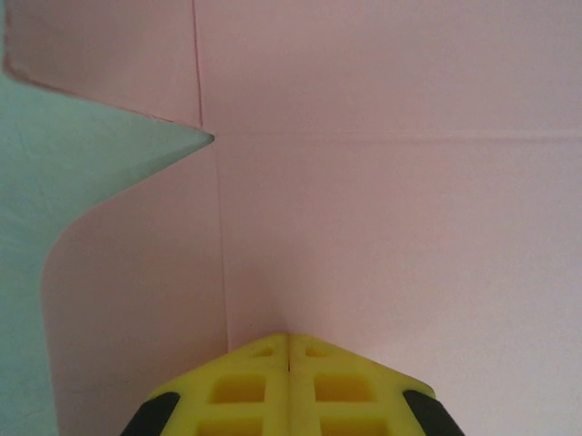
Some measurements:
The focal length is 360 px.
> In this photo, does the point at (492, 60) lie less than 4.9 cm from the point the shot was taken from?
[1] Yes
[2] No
2
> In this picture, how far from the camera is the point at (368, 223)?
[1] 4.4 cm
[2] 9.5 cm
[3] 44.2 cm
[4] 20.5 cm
2
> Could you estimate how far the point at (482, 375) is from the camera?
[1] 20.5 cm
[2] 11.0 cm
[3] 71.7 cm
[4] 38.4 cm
2
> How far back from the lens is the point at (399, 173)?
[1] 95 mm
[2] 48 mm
1
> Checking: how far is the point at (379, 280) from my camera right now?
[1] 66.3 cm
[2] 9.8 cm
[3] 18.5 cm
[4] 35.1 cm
2
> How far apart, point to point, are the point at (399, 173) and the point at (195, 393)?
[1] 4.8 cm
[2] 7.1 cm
2
